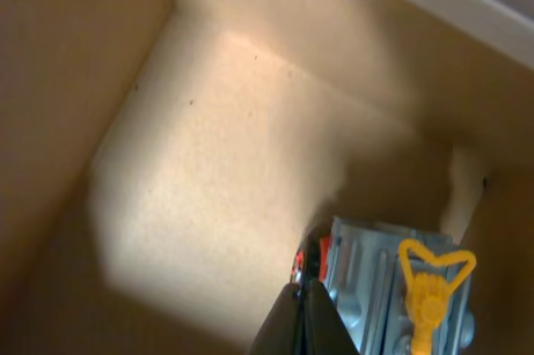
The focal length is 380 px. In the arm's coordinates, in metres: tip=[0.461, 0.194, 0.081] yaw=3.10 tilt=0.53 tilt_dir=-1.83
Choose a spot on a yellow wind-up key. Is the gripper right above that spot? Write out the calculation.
Yellow wind-up key: at (429, 289)
Where the gripper would land: (279, 262)
Error right in the picture: about 0.043 m
Error up in the picture: about 0.002 m
Picture right, in the arm's axes = (cos(yaw), sin(yaw)) = (cos(3.10), sin(3.10)) = (-0.999, 0.042)
Picture up, in the arm's axes = (-sin(yaw), cos(yaw)) = (-0.042, -0.999)
Move = error right * picture right + error up * picture up = 0.043 * (-0.999, 0.042) + 0.002 * (-0.042, -0.999) = (-0.043, 0.000) m
Target = tip + move = (0.461, 0.194) + (-0.043, 0.000) = (0.418, 0.194) m
Distance to move = sqrt((-0.043)^2 + 0.000^2) = 0.043 m
Lined up (within 0.02 m)? 0.043 >= 0.02, so no
